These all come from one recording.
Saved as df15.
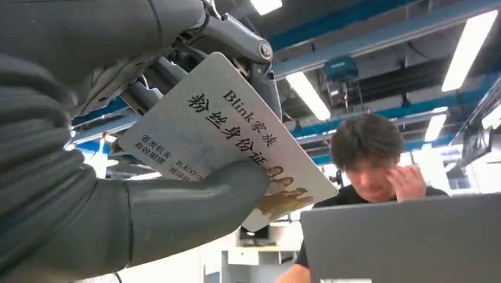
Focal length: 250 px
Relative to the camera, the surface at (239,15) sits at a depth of 220 cm.
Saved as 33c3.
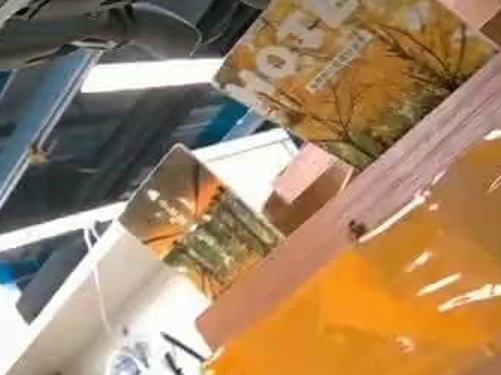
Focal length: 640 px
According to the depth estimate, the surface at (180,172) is 21 cm from the camera.
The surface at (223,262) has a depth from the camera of 22 cm.
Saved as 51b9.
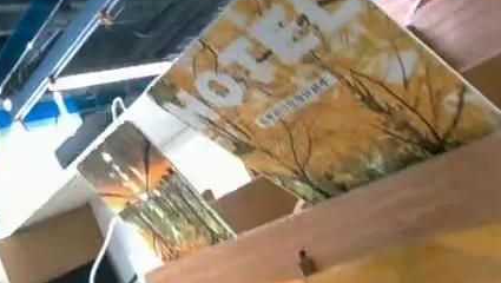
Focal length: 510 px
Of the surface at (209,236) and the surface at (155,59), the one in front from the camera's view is the surface at (209,236).
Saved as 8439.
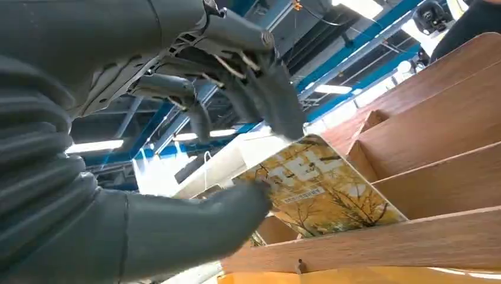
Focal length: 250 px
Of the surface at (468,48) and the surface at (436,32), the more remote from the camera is the surface at (436,32).
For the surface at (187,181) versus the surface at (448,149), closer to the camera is the surface at (448,149).
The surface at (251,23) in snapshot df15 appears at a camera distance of 234 cm.
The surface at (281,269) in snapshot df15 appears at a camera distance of 224 cm.
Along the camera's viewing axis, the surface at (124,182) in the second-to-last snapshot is 16 cm out.
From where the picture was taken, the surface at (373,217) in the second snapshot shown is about 18 cm away.
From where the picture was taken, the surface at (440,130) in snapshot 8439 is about 15 cm away.
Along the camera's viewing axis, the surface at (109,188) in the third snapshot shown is 17 cm out.
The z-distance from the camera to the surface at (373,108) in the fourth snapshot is 22 cm.
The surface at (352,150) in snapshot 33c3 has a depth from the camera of 17 cm.
